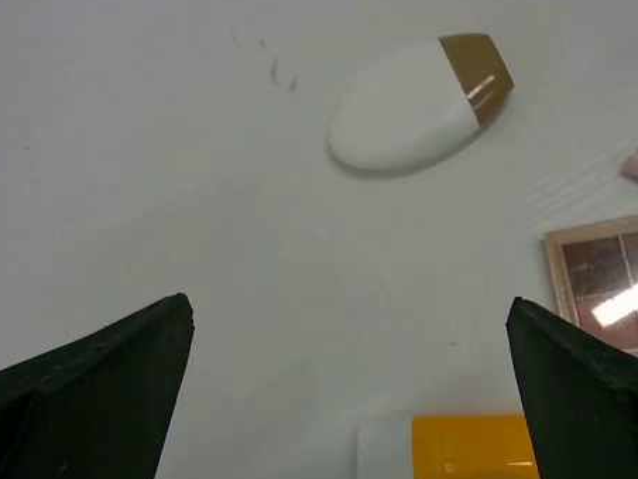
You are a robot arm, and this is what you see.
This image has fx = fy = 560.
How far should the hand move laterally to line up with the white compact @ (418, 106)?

Right 1.2 inches

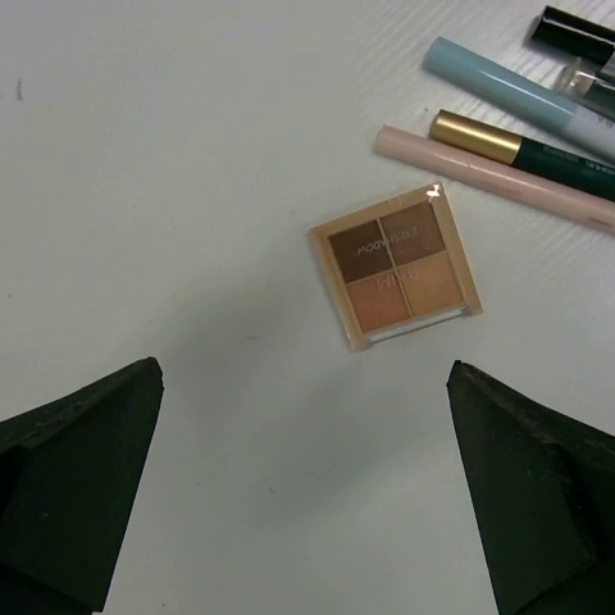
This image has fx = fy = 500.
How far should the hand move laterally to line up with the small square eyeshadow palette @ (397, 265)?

Right 1.7 inches

